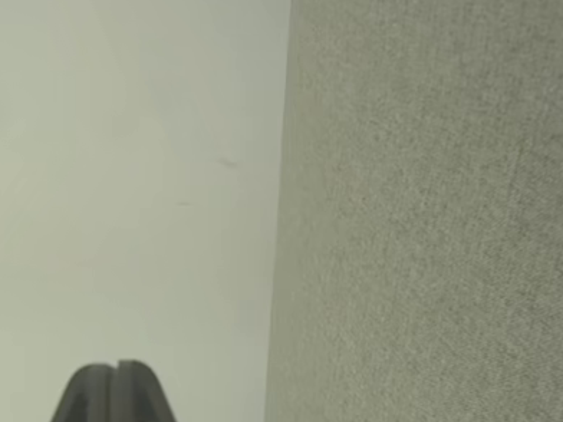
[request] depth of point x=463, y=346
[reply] about 24 cm
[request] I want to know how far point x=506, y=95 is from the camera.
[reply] about 23 cm
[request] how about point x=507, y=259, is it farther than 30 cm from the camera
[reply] nope
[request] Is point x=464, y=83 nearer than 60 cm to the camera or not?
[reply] yep
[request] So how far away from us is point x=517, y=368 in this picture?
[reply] about 22 cm
